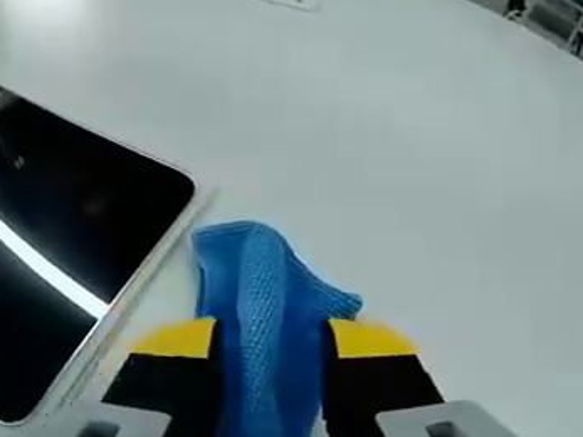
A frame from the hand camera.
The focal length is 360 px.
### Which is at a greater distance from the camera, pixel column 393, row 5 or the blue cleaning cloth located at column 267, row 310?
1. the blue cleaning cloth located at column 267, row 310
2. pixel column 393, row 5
2.

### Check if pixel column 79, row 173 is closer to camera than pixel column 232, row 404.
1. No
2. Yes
1.

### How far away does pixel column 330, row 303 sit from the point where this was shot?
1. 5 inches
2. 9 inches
1.

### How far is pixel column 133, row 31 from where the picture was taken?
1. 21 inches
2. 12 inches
2.

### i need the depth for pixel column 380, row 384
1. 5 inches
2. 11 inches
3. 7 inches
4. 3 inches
4.

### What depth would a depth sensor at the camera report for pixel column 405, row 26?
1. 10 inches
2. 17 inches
2.

